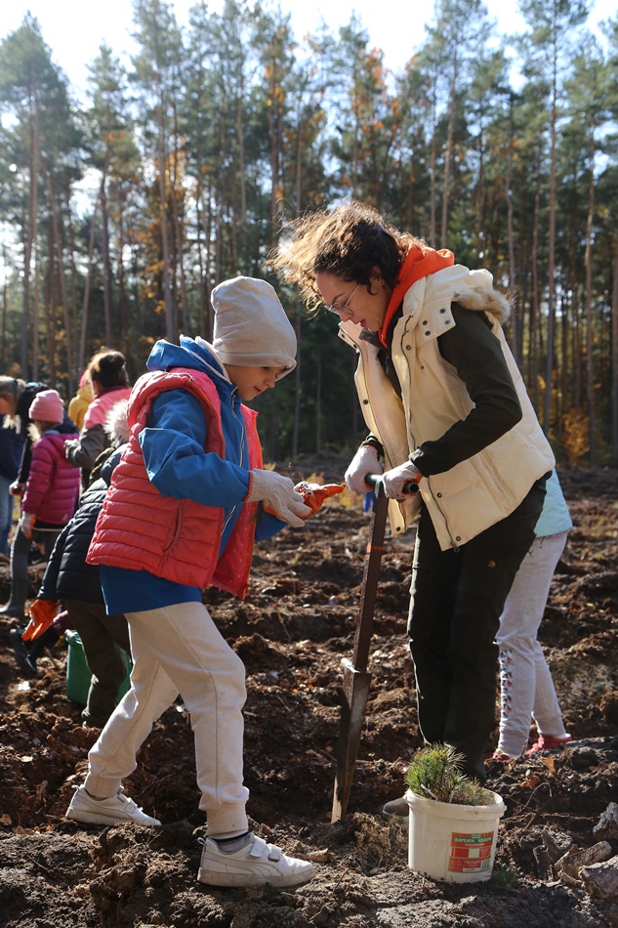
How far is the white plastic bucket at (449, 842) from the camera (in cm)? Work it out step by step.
Edges: (408, 808), (505, 808)
Real span ≈ 26.7 cm
Span in pixels = 505 − 408 = 97 px
Focal length ≈ 850 px
Distance = focal length × real span ÷ span in pixels = 850 × 26.7 ÷ 97 = 234.0 cm
